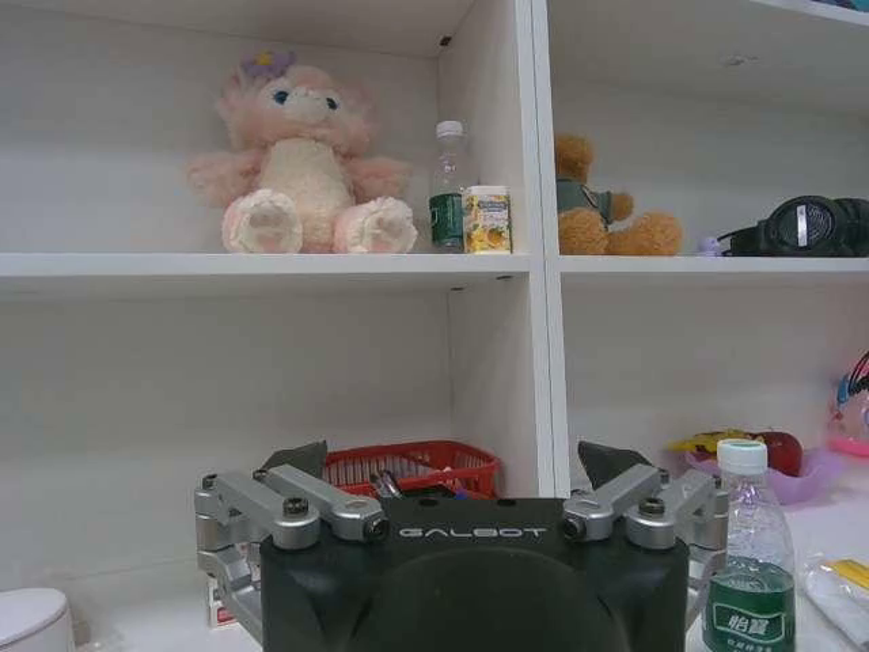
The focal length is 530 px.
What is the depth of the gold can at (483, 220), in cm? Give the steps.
True span ≈ 4.9 cm
Endpoints: (465, 220), (509, 220)
Span in pixels = 509 − 465 = 44 px
Depth = focal length × true span / span in pixels = 530 × 4.9 / 44 = 59.0 cm
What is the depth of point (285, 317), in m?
0.706
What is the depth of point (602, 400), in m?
0.868
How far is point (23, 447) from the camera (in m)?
0.608
